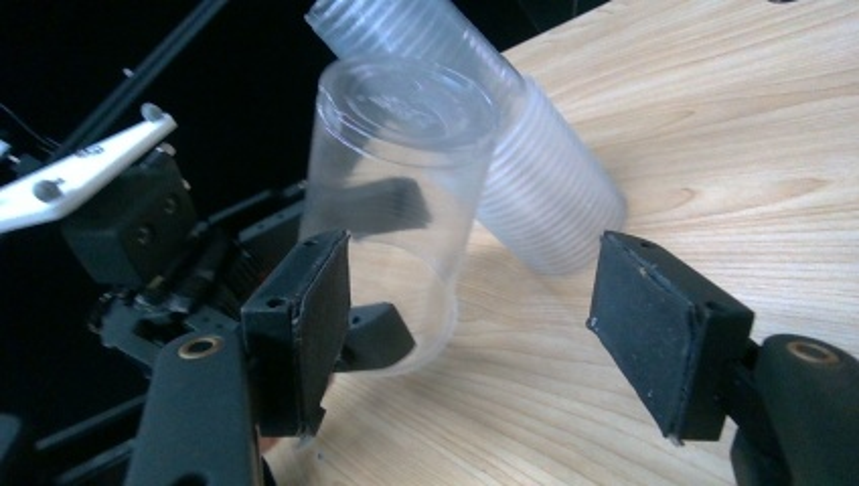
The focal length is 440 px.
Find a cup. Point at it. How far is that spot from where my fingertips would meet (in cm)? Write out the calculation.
Where the fingertips would meet: pixel (463, 275), depth ~ 11.2 cm
Cup: pixel (406, 116), depth ~ 11.8 cm
Ahead = object depth - fingertip depth = 11.8 - 11.2 = 0.6 cm
Right of the fingertips ~ -1.5 cm
Down from the fingertips ~ -4.2 cm
Total distance = sqrt(ahead**2 + right**2 + down**2) = sqrt(0.6**2 + (-1.5)**2 + (-4.2)**2) = 4.5 cm
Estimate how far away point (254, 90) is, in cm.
108.6
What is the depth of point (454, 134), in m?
0.116
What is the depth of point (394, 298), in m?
0.136
